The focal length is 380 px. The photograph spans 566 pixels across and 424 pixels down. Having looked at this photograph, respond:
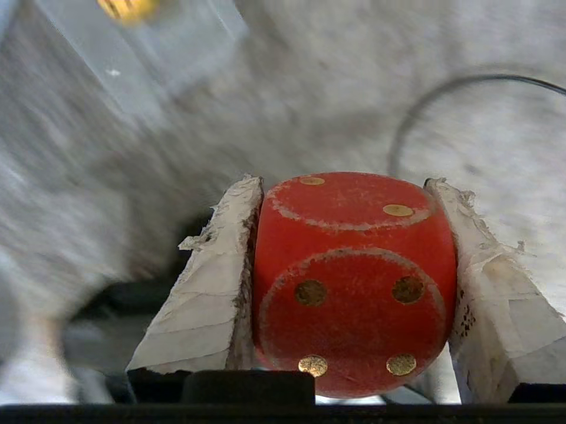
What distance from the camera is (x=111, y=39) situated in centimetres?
53.1

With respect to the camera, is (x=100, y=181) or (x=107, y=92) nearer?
(x=107, y=92)

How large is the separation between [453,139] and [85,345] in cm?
51.6

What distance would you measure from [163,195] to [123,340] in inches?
10.87

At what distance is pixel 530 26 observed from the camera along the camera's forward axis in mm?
388

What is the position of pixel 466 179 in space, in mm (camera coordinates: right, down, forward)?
(246, -44, 493)

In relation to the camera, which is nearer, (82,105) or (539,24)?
(539,24)

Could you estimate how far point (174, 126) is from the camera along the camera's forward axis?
576 millimetres

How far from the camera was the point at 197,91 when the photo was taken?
537mm

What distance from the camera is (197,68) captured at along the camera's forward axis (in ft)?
1.703

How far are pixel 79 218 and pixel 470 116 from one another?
682 mm

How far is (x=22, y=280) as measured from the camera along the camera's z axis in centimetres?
88.9

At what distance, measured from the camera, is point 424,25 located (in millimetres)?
417

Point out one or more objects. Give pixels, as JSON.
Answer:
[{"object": "red die", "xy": [353, 283]}]

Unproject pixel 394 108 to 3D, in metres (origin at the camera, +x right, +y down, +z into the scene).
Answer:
(0.142, -0.132, 0.473)

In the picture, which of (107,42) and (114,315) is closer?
(114,315)

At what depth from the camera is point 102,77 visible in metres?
0.566

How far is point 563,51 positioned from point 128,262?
76.2 centimetres
